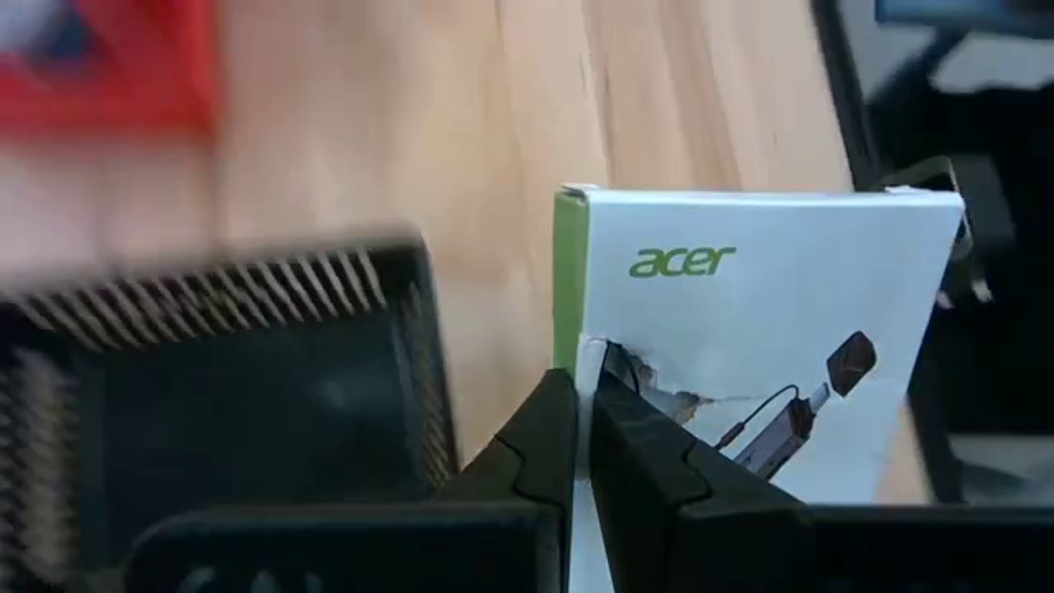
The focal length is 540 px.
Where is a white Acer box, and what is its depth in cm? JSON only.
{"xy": [760, 294], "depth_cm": 9.9}
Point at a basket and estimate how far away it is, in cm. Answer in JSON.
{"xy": [224, 384], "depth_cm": 20.6}
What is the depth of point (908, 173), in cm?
25.9
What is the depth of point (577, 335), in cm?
9.7
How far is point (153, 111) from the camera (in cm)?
21.2
